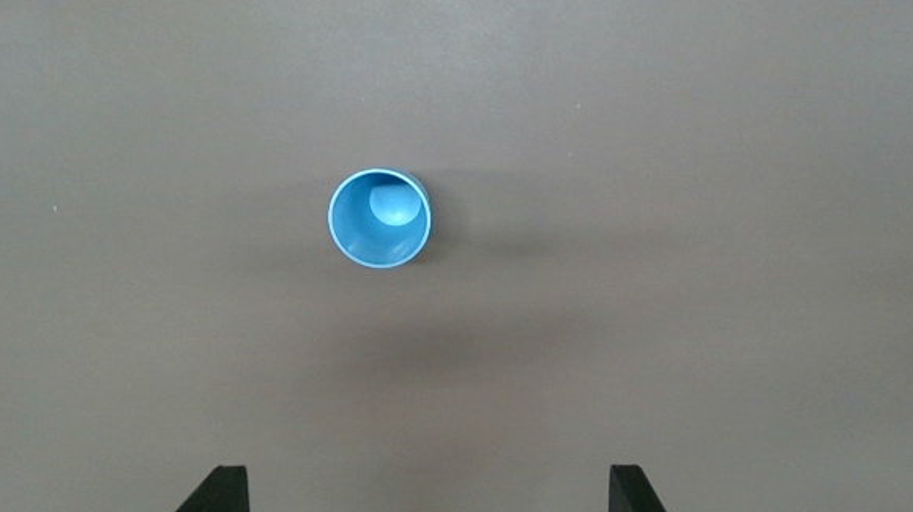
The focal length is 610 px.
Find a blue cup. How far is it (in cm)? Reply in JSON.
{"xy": [379, 210], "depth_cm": 57.0}
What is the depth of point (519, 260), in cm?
58.6
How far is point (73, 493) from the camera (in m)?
0.645
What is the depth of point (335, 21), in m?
0.531
